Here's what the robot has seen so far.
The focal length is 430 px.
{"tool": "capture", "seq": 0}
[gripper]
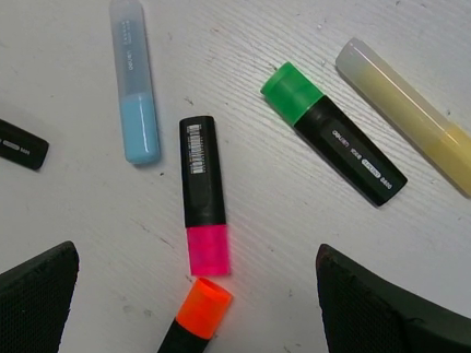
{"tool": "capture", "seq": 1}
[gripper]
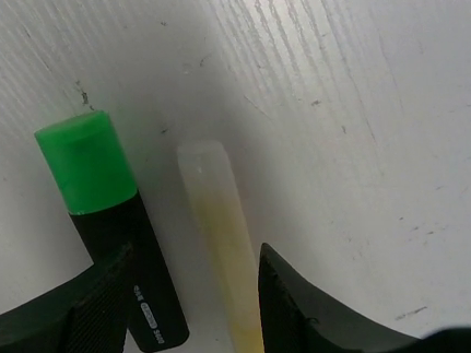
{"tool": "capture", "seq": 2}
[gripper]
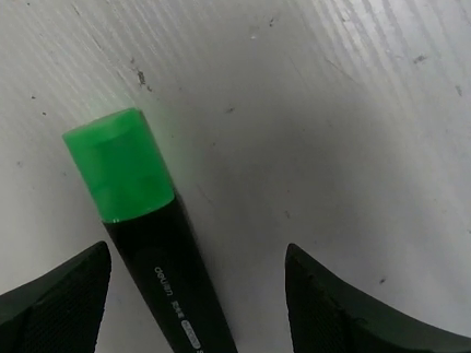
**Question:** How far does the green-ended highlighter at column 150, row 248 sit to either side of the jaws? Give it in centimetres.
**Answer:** left 1.5 cm

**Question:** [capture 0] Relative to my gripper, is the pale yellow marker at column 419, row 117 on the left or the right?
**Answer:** right

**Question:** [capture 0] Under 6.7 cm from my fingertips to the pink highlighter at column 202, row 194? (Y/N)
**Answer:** N

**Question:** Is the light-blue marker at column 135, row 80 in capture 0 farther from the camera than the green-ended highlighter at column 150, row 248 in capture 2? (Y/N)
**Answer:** Y

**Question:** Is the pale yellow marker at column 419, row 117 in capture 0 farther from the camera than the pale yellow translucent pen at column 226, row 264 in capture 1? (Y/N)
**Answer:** Y

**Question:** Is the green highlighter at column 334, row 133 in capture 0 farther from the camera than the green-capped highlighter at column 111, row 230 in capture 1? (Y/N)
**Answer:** Y

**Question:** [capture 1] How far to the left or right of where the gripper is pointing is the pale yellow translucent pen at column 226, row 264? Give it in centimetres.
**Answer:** right 1.2 cm

